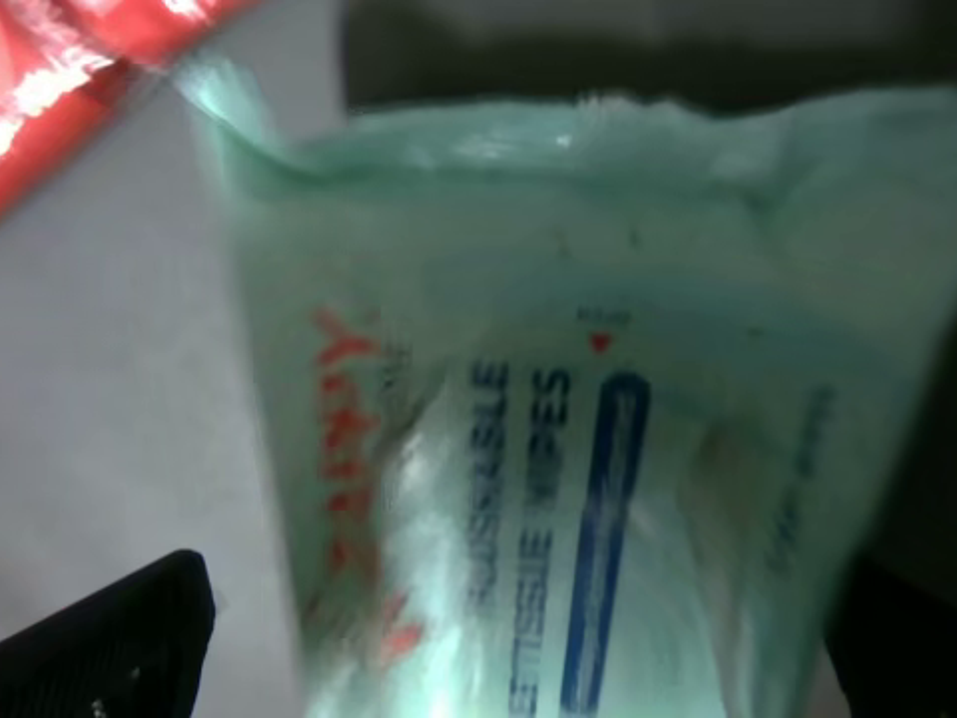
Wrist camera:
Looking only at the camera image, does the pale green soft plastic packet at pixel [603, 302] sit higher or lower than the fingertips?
In the camera image, the pale green soft plastic packet at pixel [603, 302] appears higher than the fingertips.
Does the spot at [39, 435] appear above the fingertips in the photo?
Yes.
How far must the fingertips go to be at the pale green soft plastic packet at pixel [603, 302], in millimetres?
My estimate: 52 millimetres.
